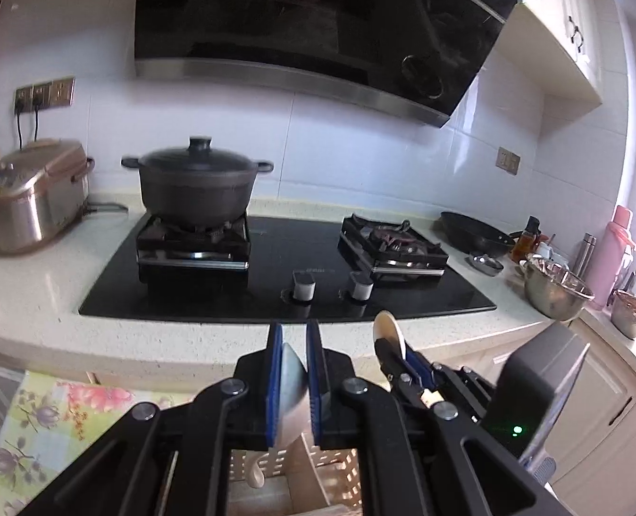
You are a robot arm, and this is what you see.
Between the spoon located at (386, 330) and the lidded black pot located at (199, 185), what's the distance in inches? Reply in plain English. Answer: Somewhere around 14.0 inches.
Depth estimate for the beige perforated basket located at (336, 463), please. Answer in inches. Reply in plain English. Answer: Somewhere near 10.7 inches.
Estimate depth: the surface at (475, 415). Answer in inches. Reply in plain English. Answer: The surface at (475, 415) sits about 6.2 inches away.
camera to the lidded black pot located at (199, 185) distance pls
Answer in inches. Reply in plain English. Answer: Estimated at 16.6 inches.
What is the depth value of the cream spatula located at (292, 395) in inches? Reply in plain English. Answer: Depth: 4.3 inches.
what depth is the spoon located at (386, 330) at
Answer in inches. Reply in plain English. Answer: About 8.9 inches.
Does the surface at (385, 116) or the surface at (364, 233) sit farther from the camera? Reply in plain English. Answer: The surface at (385, 116), by depth.
Which is nearest the camera out of the surface at (462, 152) and the surface at (303, 166)? Reply in plain English. Answer: The surface at (303, 166), I think.
